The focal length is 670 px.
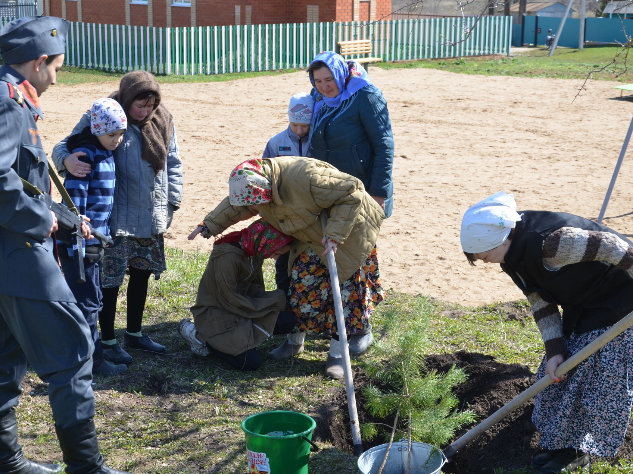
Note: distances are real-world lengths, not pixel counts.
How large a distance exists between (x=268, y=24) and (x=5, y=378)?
20319mm

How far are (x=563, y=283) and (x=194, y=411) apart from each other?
6.68 feet

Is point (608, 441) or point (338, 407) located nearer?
point (608, 441)

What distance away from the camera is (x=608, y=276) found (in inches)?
118

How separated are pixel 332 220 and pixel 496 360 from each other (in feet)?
4.93

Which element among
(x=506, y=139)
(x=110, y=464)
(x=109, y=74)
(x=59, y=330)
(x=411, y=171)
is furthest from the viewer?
(x=109, y=74)

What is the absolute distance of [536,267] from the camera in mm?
2916

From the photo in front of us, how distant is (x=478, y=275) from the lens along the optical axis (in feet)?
19.6

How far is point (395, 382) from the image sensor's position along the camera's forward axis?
3.39m

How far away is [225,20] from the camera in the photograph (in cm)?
2330

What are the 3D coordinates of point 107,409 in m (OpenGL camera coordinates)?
(-1.14, -0.94, -3.64)

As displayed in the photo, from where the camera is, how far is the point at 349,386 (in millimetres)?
3356

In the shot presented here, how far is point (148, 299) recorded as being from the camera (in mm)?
5143

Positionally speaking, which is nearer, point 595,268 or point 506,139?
point 595,268

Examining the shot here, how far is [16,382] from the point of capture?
2.85m

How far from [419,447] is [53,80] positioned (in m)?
2.28

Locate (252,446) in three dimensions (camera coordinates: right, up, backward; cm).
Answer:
(-28, -91, -291)

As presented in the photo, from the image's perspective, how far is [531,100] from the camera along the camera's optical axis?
14966mm

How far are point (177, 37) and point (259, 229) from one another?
15887 mm

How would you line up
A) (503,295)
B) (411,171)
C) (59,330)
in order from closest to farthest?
(59,330) → (503,295) → (411,171)

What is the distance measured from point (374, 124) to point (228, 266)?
1284mm

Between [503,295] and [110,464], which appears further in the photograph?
[503,295]

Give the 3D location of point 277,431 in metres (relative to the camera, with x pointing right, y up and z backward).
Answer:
(-0.18, -0.93, -3.19)
